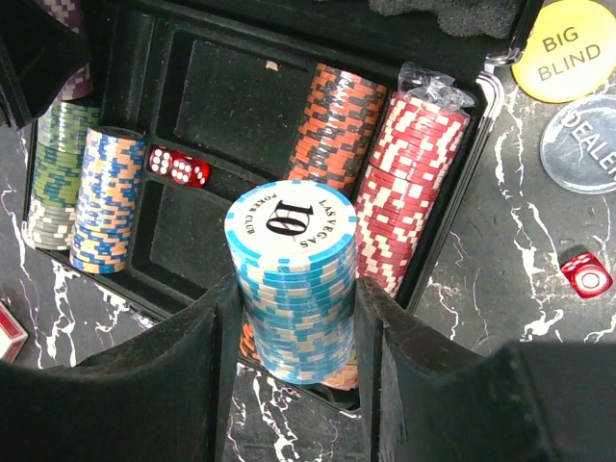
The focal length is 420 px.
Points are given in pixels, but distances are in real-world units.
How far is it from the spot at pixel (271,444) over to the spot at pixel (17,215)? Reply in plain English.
Close to 301 mm.
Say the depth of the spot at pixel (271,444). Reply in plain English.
It's about 321 mm away.
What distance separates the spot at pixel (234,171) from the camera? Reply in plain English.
It's roughly 270 mm from the lens.
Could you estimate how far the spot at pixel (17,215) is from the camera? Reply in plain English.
The camera is 381 mm from the spot at pixel (17,215).
